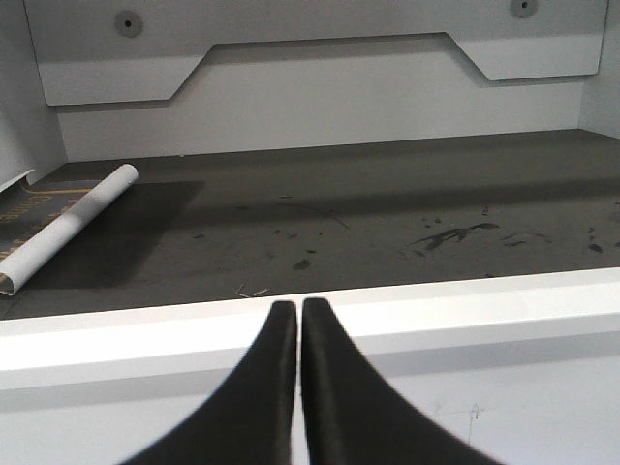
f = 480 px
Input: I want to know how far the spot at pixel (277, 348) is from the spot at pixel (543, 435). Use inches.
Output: 18.1 in
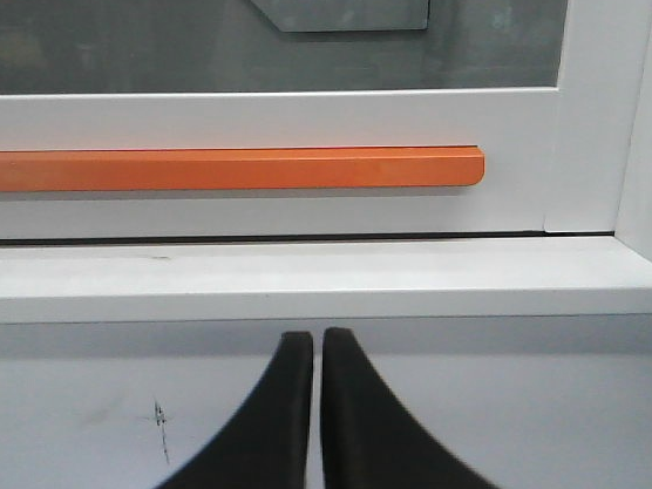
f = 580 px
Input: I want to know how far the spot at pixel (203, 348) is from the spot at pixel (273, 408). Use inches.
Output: 12.7 in
